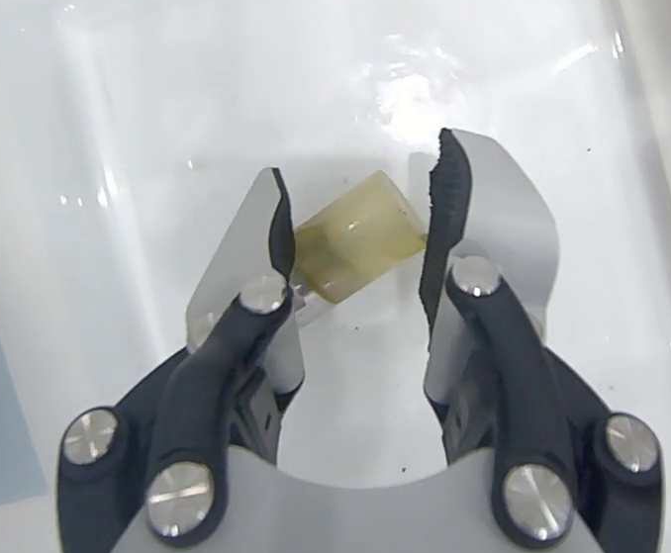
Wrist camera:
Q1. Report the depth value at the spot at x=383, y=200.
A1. The spot at x=383, y=200 sits about 4.5in away.

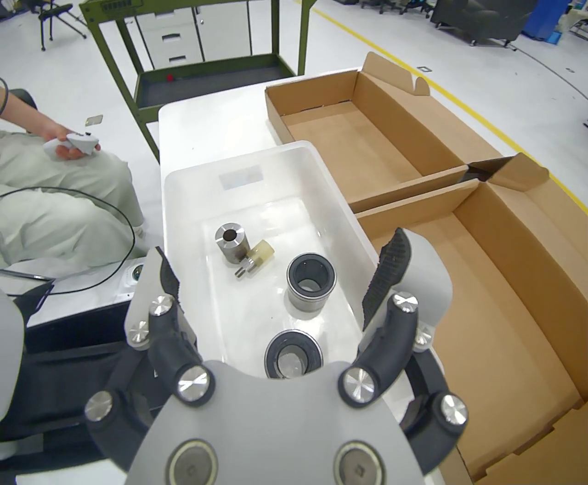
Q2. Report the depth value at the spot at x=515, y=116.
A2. The spot at x=515, y=116 sits about 62.6in away.

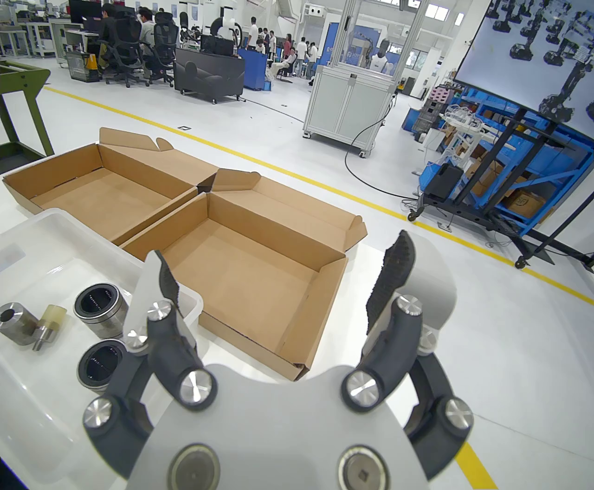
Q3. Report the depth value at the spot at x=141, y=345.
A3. The spot at x=141, y=345 sits about 3.0in away.

